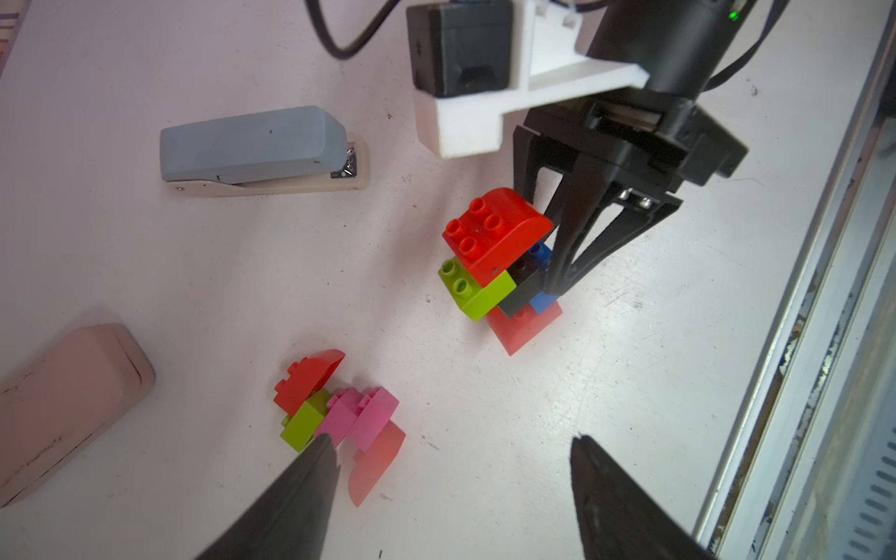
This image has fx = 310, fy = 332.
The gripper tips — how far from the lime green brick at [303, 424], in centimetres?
About 18.1 cm
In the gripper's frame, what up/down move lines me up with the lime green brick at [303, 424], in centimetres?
Down 10.8 cm
